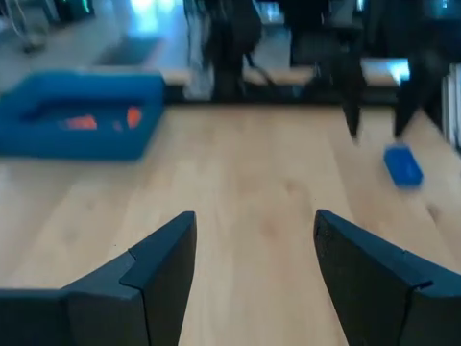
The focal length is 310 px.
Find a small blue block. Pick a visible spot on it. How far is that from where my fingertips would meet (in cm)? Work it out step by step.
Where the fingertips would meet: at (255, 230), depth ≈ 11.0 cm
Small blue block: at (401, 163), depth ≈ 41.8 cm
Forward = object depth − fingertip depth = 41.8 − 11.0 = 30.8 cm
Right of the fingertips ≈ 22.7 cm
Down from the fingertips ≈ -3.6 cm
Straight-line distance = √(forward² + right² + down²) = √(30.8² + 22.7² + (-3.6)²) = 38.4 cm
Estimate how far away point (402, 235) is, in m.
0.35
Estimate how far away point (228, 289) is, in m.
0.31
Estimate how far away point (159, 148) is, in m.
0.49
